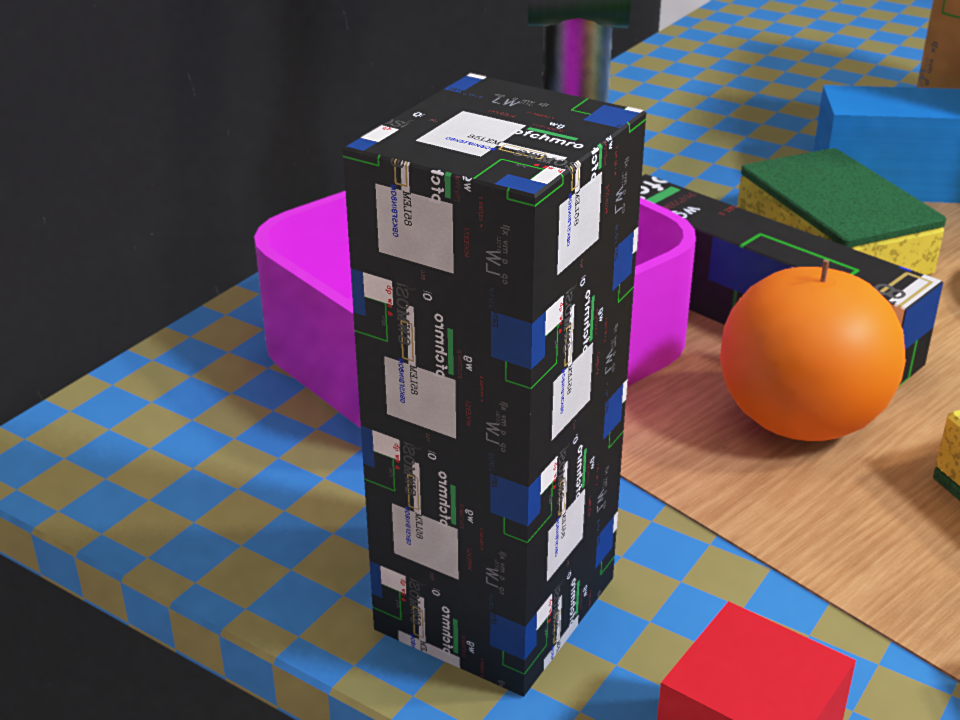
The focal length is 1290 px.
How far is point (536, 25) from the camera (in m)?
0.753
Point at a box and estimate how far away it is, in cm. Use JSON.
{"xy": [493, 364], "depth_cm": 39.4}
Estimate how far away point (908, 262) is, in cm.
71.0
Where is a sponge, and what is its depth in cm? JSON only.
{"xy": [844, 206], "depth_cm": 71.7}
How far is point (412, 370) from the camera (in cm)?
41.4
